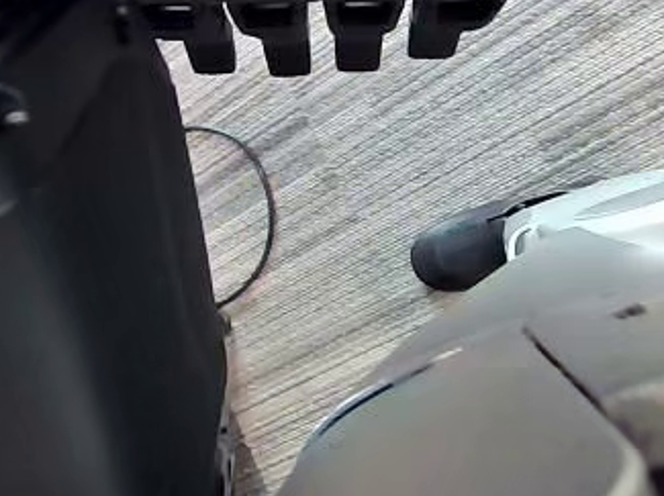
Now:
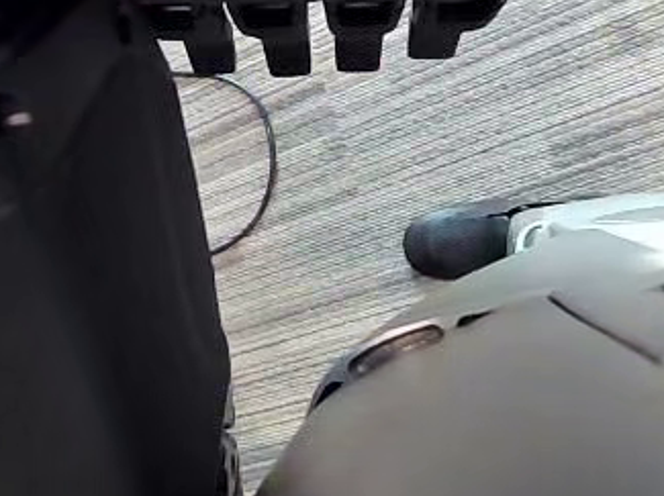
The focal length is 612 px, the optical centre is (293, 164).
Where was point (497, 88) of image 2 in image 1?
[476, 94]
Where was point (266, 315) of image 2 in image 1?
[288, 355]
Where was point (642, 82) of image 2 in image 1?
[616, 65]
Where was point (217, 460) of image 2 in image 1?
on the gripper
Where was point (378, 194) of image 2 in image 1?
[379, 217]
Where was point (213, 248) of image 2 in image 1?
[225, 296]
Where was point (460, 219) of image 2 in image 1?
[462, 228]
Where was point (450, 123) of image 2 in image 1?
[436, 136]
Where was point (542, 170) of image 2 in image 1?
[535, 166]
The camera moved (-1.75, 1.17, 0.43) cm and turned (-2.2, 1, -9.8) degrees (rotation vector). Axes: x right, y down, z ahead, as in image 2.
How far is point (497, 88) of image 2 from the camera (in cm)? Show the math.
Same point in image 1: (476, 94)
Lens distortion: small
Corrected for the turn = (476, 94) rotated by (2.2, -1, 9.8) degrees = (476, 102)
Parallax in x = 476 - 497 = -21 px
Pixels from centre = 476 - 293 = 183 px
Depth = (focal length * move right - pixels from centre * move ahead) / parallax = (612 * (-1.75) - 183 * 0.43) / (-21) = (-1071 - 78.69) / (-21) = -1149.69 / (-21) = 54.7 cm
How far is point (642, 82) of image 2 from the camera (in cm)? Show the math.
Same point in image 1: (616, 65)
Lens distortion: small
Corrected for the turn = (616, 65) rotated by (2.2, -1, 9.8) degrees = (618, 97)
Parallax in x = 618 - 642 = -24 px
Pixels from centre = 618 - 293 = 325 px
Depth = (focal length * move right - pixels from centre * move ahead) / parallax = (612 * (-1.75) - 325 * 0.43) / (-24) = (-1071 - 139.75) / (-24) = -1210.75 / (-24) = 50.4 cm
